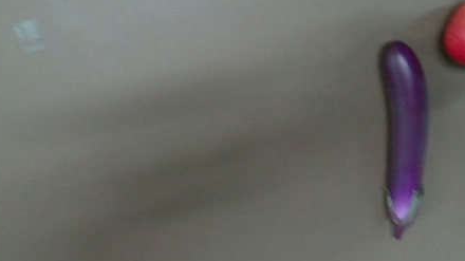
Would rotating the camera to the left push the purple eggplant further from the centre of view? yes
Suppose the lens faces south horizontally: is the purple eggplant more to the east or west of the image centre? west
